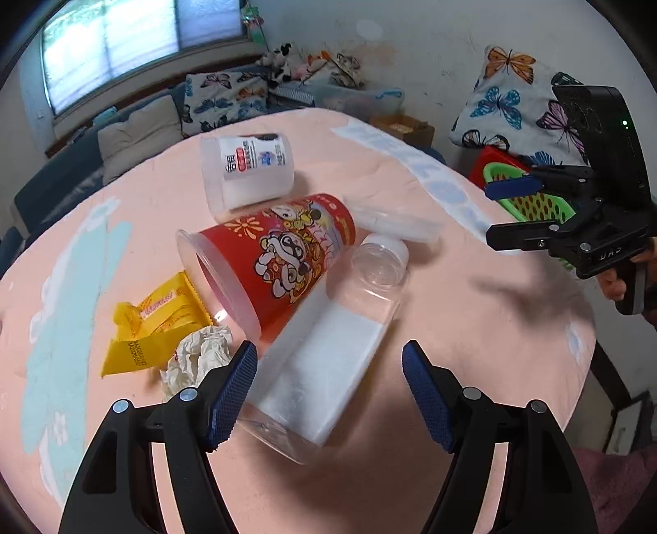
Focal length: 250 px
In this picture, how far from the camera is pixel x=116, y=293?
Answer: Its depth is about 0.196 m.
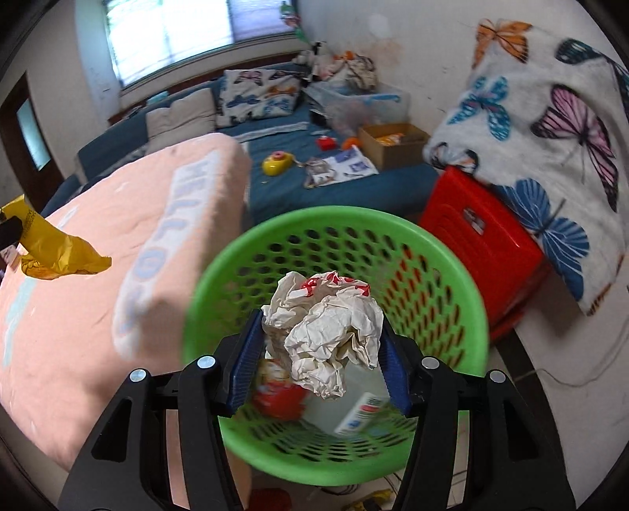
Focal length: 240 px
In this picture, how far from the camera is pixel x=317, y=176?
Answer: Its depth is about 0.854 m.
